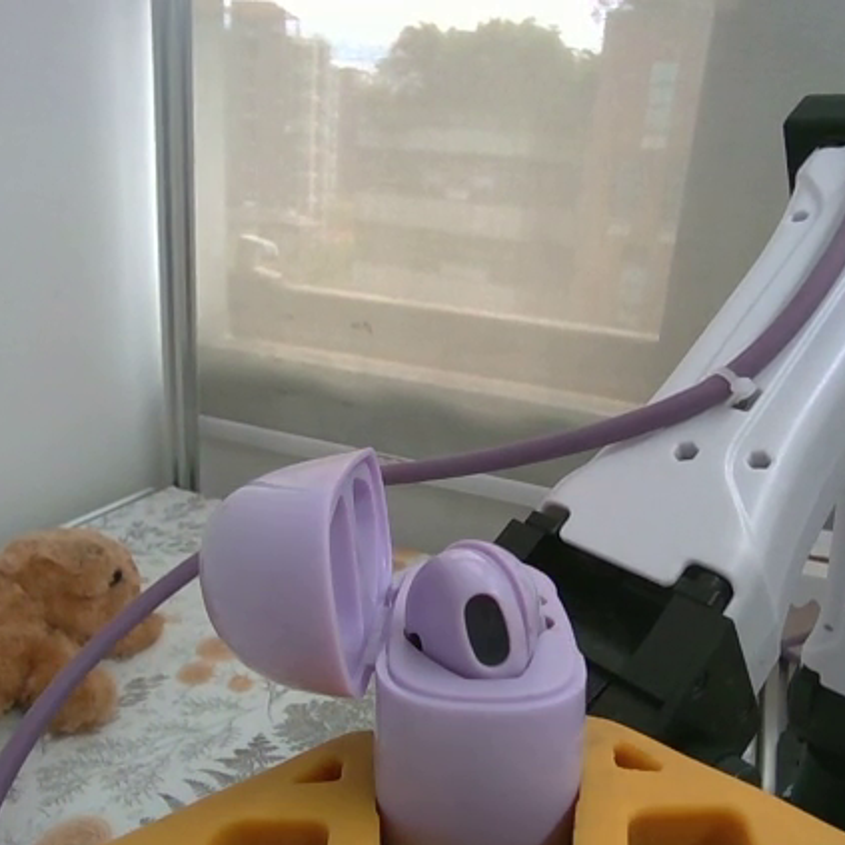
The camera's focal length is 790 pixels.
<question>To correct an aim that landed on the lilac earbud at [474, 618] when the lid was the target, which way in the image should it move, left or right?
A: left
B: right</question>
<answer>A</answer>
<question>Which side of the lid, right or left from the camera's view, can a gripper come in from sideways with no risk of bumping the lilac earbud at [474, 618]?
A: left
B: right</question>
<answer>A</answer>
